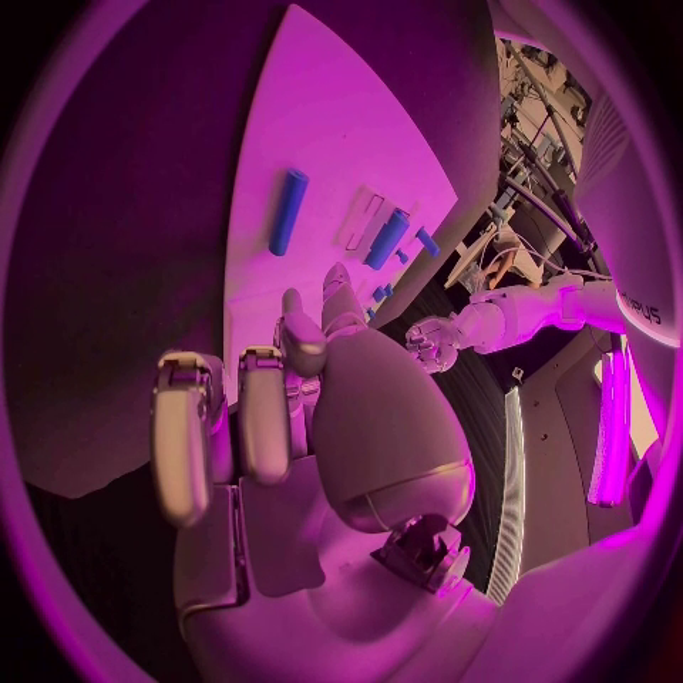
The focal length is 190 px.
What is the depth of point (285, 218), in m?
0.113
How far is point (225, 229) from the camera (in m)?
0.106
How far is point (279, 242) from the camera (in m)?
0.124
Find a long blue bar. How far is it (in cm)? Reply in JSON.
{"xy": [290, 212], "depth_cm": 11.1}
